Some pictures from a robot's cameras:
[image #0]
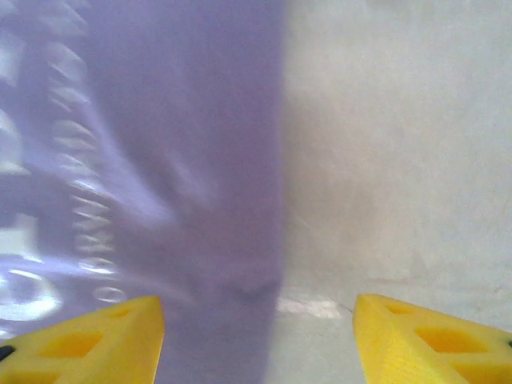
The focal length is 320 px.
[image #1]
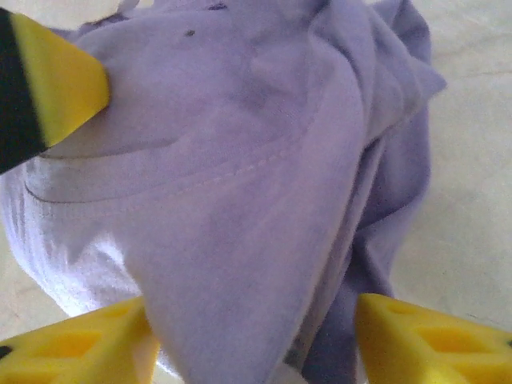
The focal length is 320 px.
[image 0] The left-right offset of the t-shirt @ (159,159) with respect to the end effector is 3.8 centimeters to the left.
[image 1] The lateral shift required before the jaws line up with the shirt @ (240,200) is 0.4 centimeters to the left.
